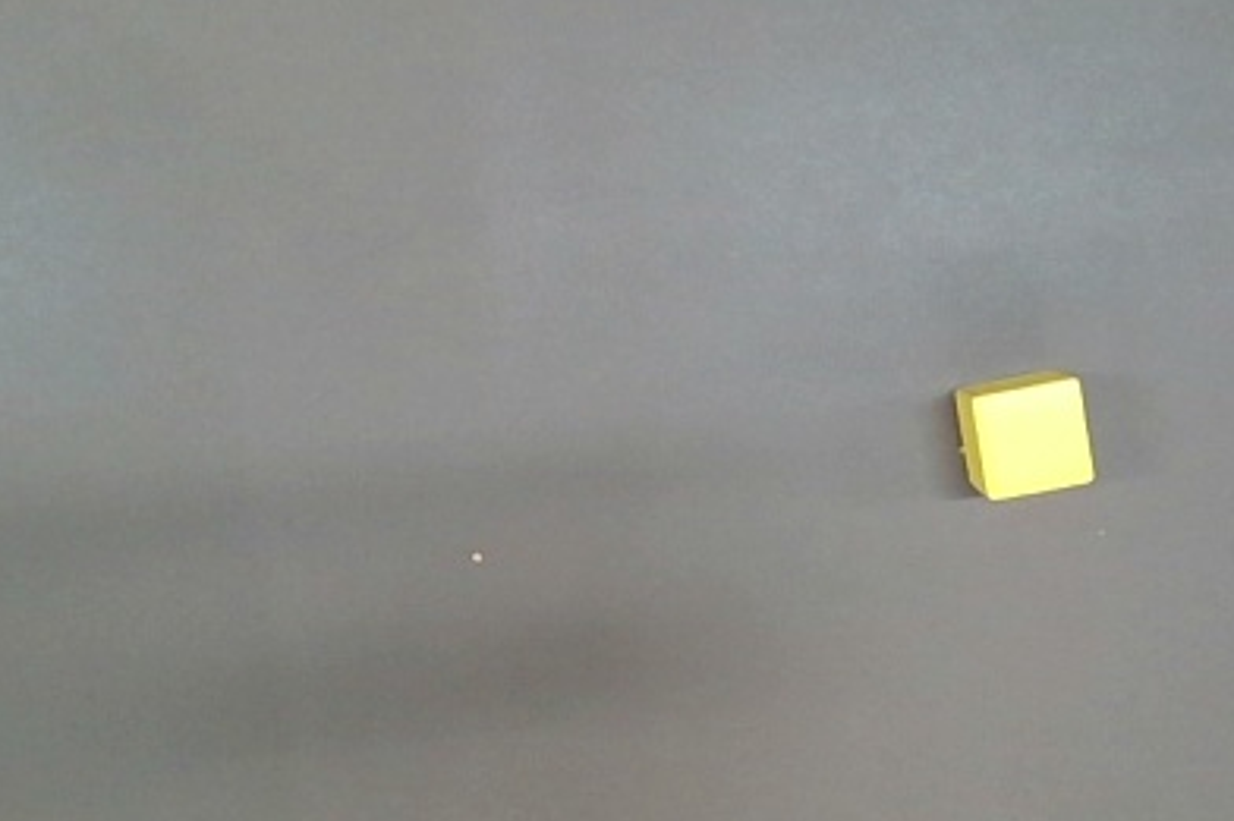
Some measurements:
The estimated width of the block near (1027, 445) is 5 centimeters.
